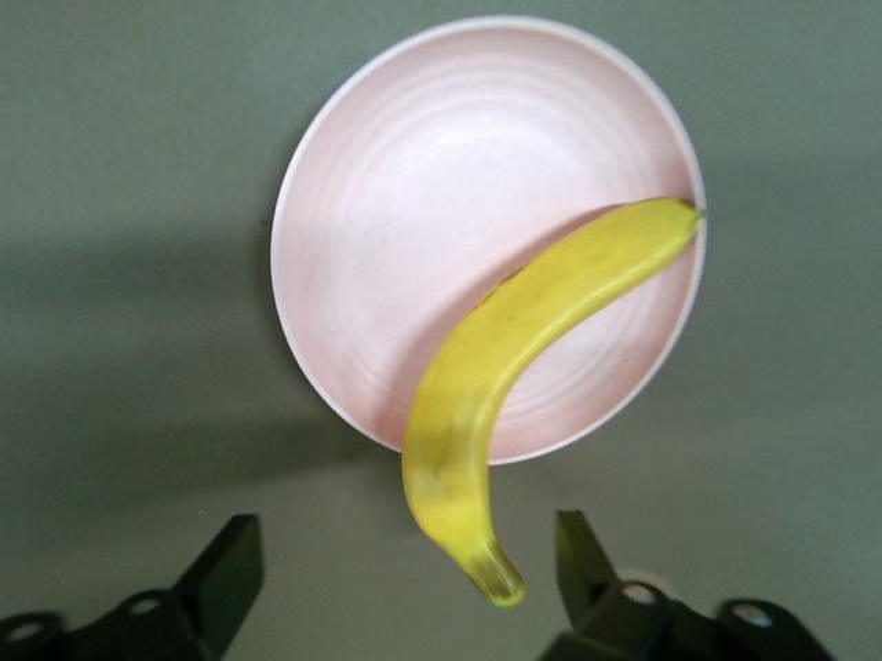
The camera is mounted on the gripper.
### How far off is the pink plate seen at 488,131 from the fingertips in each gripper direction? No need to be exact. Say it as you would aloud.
right thirty millimetres, up one hundred thirty-seven millimetres, forward seventy-seven millimetres

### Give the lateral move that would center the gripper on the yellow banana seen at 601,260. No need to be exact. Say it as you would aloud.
right eighty millimetres

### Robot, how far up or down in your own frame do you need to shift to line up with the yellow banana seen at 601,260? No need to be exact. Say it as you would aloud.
up eighty-three millimetres

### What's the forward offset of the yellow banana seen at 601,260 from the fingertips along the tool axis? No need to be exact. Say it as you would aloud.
seventy-seven millimetres

